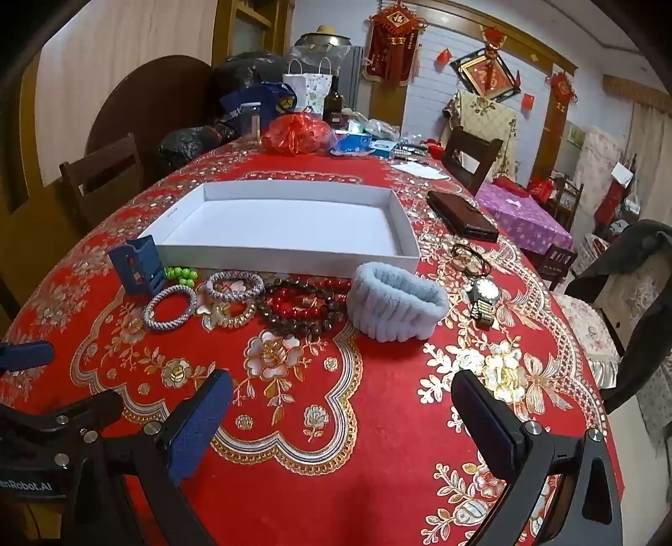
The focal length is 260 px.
Question: Compute the depth of the watch near (x=482, y=298) in camera coordinates. Answer in cm. Return JSON.
Answer: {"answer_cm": 24.8}

Question: Is pixel (x=412, y=137) in front of pixel (x=136, y=341), as seen from the camera? Return JSON.
Answer: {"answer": false}

Question: Which one is deeper in the image, the pale blue wristband near (x=397, y=306) or pixel (x=161, y=269)? Return JSON.
Answer: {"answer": "pixel (x=161, y=269)"}

